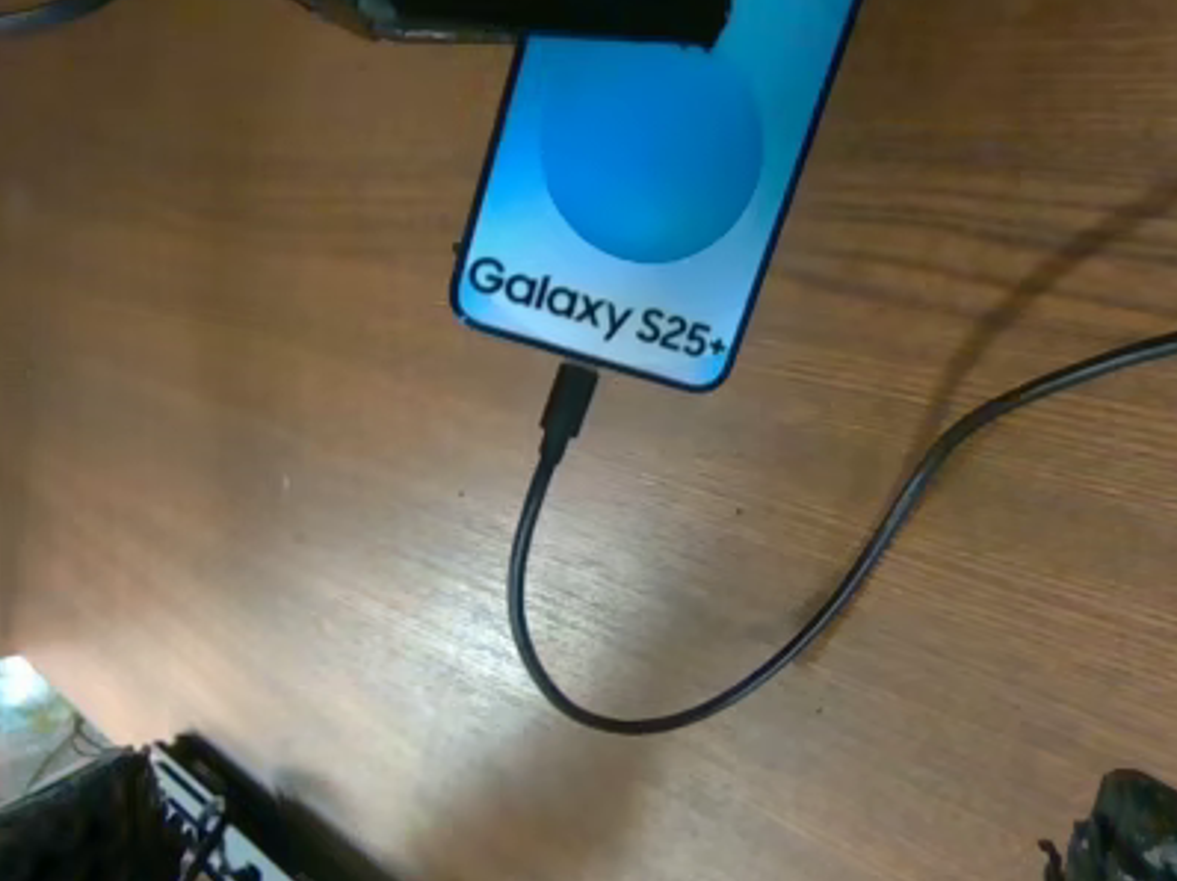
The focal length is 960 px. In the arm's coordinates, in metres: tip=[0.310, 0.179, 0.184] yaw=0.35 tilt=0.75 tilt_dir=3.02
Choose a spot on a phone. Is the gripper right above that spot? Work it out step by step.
Phone: pixel (652, 140)
Spot straight below the gripper: (1125, 533)
Error right in the picture ~ -0.093 m
Error up in the picture ~ 0.096 m
Picture right, in the arm's axes = (cos(yaw), sin(yaw)) = (cos(0.35), sin(0.35)) = (0.939, 0.343)
Picture up, in the arm's axes = (-sin(yaw), cos(yaw)) = (-0.343, 0.939)
Move = error right * picture right + error up * picture up = -0.093 * (0.939, 0.343) + 0.096 * (-0.343, 0.939) = (-0.120, 0.058) m
Goal = tip + move = (0.310, 0.179) + (-0.120, 0.058) = (0.190, 0.237) m
Length of the move = sqrt((-0.120)**2 + 0.058**2) = 0.133 m
Lined up (within 0.02 m)? 0.133 >= 0.02, so no
